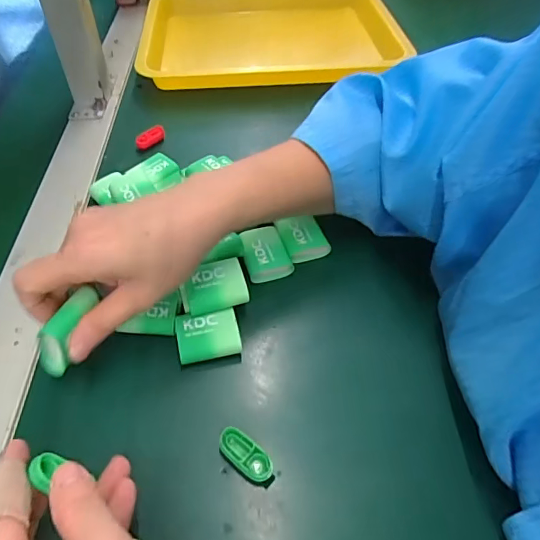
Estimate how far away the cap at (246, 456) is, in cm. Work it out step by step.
Edges: (221, 432), (271, 481)
Real size ~ 4.0 cm
Size in pixels = sqrt((271 - 221)**2 + (481 - 432)**2) = 70 px
Focal length ~ 450 px
Depth = focal length * real size / size in pixels = 450 * 4.0 / 70 = 25.7 cm
